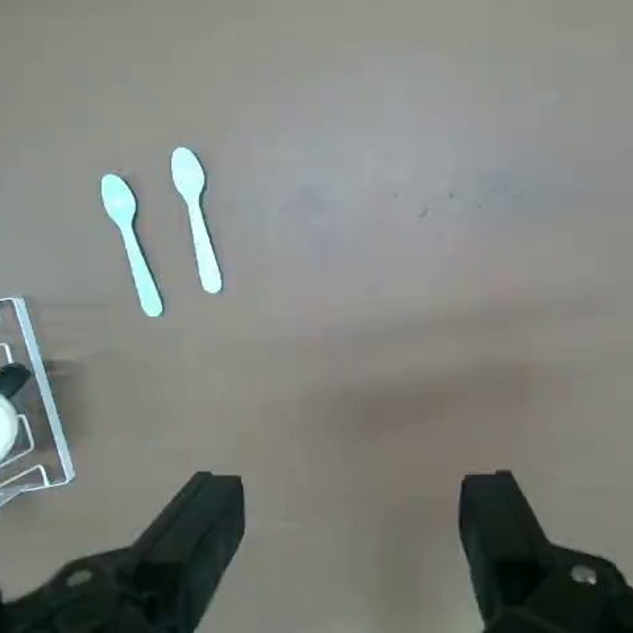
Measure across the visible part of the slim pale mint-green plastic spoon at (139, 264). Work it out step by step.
True span ≈ 16.0 cm
Edges: (110, 174), (157, 316)
Apparent span = √((157 − 110)² + (316 − 174)²) = 150 px
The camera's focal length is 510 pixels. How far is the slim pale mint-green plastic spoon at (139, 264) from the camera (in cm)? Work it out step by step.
Distance from the camera = focal length × true span / apparent span = 510 × 16.0 / 150 = 54.4 cm
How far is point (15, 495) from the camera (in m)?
0.605
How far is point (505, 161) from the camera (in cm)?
54.9
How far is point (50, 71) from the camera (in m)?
0.536
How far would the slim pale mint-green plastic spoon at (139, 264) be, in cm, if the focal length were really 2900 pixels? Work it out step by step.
Distance from the camera = focal length × true span / apparent span = 2900 × 16.0 / 150 = 309.3 cm
